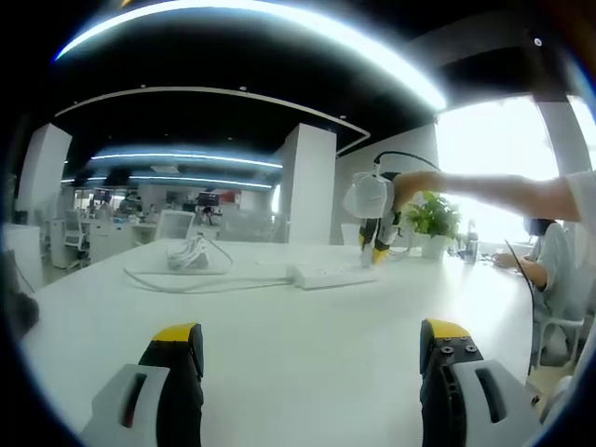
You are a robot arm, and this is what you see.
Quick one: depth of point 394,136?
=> 8.3 ft
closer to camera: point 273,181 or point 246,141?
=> point 246,141
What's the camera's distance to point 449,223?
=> 2.6 ft
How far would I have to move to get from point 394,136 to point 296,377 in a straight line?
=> 10.5 ft
